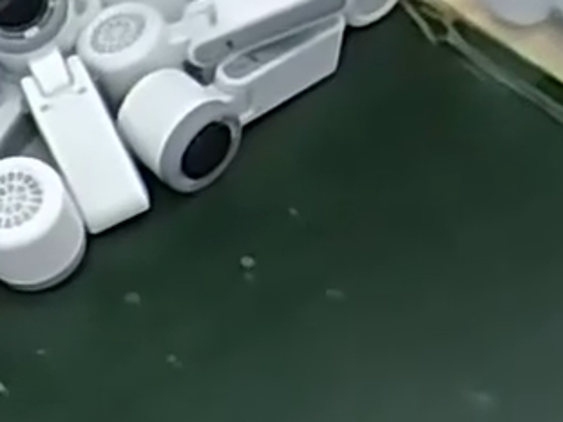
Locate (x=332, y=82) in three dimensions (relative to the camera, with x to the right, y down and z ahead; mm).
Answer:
(32, -83, 769)

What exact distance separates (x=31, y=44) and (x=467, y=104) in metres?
0.28

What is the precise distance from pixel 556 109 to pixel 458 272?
15.9cm

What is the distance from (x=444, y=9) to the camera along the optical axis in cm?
82.5

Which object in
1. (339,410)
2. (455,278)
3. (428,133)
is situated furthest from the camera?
(428,133)

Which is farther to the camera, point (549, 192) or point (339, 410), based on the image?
point (549, 192)

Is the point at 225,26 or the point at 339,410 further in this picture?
the point at 225,26

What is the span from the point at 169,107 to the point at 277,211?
0.288ft

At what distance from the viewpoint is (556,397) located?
0.60m

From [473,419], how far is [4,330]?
253 mm

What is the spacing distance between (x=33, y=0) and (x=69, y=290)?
0.17 m

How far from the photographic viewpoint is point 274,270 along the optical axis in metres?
0.66

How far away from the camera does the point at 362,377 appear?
610 millimetres

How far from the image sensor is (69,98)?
0.68 metres

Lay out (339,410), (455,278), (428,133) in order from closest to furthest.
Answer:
(339,410), (455,278), (428,133)

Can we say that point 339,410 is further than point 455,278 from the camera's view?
No

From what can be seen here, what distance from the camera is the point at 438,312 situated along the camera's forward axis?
0.64 m

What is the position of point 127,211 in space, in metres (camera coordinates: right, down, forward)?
(-0.088, 0.000, 0.670)

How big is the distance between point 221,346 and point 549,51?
1.193ft

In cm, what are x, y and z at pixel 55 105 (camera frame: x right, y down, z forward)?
(-13.1, -6.1, 67.9)

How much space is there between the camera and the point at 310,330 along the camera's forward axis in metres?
0.63

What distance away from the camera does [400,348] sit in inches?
24.64

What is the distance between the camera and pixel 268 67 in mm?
719
